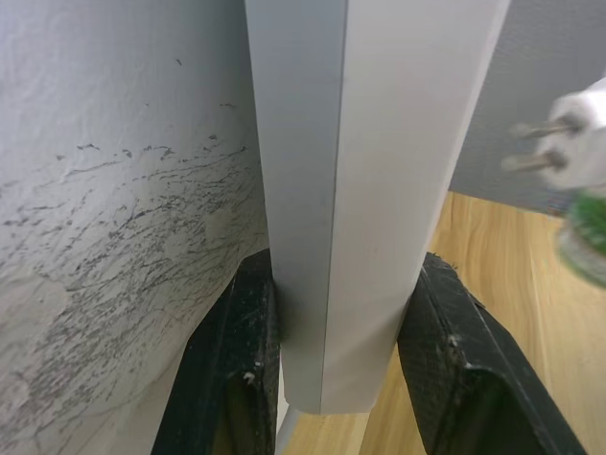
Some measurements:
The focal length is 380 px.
What is the distance between the camera and point <117, 230>? I need it in millimeters. Answer in JSON.

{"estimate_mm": 72}

Which is further into the scene, point <180, 256> or point <569, 293>? Answer in JSON.

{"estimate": "point <569, 293>"}

Of the two, point <378, 371> and point <15, 396>, which is closest to the camera? Answer in JSON.

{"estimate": "point <15, 396>"}

